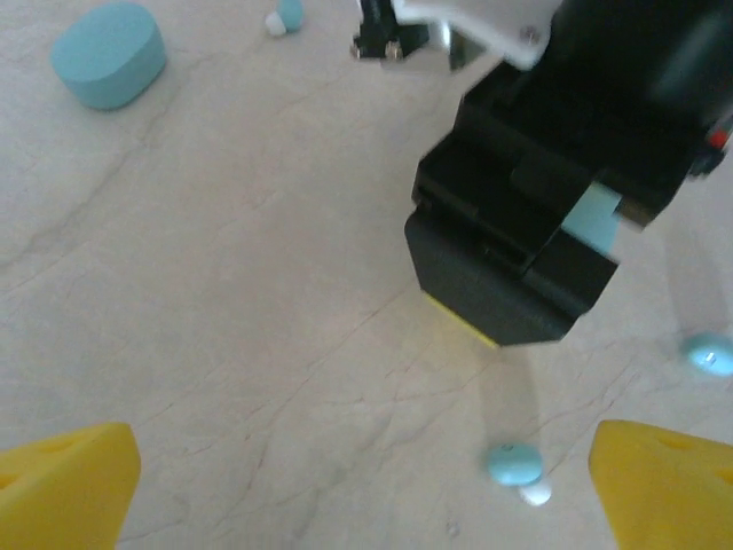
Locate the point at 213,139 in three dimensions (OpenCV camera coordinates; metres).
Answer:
(-0.078, -0.074, 0.240)

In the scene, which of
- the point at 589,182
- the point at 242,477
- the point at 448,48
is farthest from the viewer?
the point at 242,477

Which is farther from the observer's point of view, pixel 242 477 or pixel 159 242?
pixel 159 242

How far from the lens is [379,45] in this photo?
0.17 metres

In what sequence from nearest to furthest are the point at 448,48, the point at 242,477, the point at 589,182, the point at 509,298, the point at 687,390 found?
the point at 589,182
the point at 509,298
the point at 448,48
the point at 242,477
the point at 687,390

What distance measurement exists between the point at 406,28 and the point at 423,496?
17.8 centimetres

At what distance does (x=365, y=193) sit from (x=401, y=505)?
0.477 ft

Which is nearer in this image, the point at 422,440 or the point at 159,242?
the point at 422,440

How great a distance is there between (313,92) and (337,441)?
187mm

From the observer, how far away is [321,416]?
19.1 centimetres

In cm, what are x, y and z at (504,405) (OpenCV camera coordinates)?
(6.3, 5.6, 19.6)

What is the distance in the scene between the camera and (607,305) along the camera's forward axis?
0.21 m

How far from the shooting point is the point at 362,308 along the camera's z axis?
0.686ft

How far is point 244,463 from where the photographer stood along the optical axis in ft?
0.60

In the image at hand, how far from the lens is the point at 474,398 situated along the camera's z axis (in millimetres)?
196

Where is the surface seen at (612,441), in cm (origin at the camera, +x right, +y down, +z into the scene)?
(4.8, 3.2, 8.5)

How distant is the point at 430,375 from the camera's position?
19.9 centimetres

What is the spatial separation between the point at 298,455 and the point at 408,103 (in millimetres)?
193

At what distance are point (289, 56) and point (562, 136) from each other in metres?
0.20

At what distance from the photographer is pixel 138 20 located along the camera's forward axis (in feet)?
0.78

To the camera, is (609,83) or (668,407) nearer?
(609,83)

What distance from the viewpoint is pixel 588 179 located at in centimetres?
11.4

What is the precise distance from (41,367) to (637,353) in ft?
0.88
